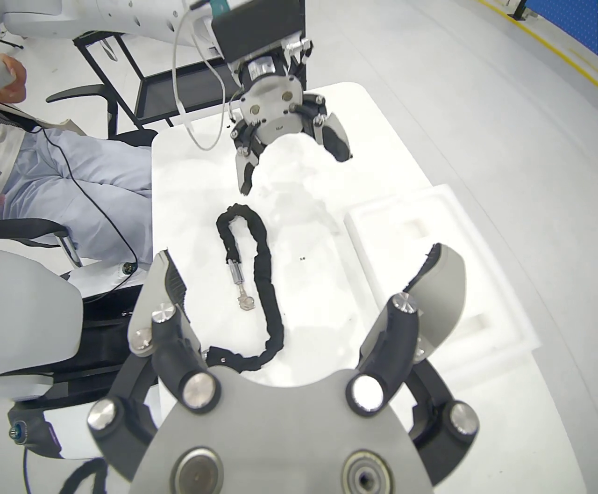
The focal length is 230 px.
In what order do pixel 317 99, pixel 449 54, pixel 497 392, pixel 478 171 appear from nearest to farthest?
1. pixel 317 99
2. pixel 497 392
3. pixel 478 171
4. pixel 449 54

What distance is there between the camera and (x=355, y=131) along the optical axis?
1.784 ft

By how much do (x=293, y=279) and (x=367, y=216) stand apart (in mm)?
184

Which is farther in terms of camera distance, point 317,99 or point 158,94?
point 158,94

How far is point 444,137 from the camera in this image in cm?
121.3

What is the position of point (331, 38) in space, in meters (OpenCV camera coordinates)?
(0.306, -1.591, 1.719)

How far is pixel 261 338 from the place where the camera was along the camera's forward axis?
0.374 meters

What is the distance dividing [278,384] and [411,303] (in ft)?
1.139

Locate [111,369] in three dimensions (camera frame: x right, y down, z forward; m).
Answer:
(-0.541, 0.399, 0.617)

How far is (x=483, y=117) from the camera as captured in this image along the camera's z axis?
1.257 metres

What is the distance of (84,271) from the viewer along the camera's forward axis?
715 millimetres

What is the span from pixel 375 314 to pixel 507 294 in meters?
0.214

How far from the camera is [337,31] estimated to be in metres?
1.757

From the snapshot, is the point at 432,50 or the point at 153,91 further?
the point at 432,50

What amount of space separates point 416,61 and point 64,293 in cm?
220.0

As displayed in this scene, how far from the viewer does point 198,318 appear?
0.393 metres

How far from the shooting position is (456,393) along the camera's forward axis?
321mm

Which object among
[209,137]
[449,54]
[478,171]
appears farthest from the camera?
[449,54]

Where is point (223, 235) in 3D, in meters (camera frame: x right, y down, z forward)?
(-0.139, 0.000, 0.434)

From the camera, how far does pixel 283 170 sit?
516 millimetres

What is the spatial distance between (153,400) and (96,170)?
2.190 ft

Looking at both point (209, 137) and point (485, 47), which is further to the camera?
point (485, 47)

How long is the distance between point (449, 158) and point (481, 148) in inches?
8.57
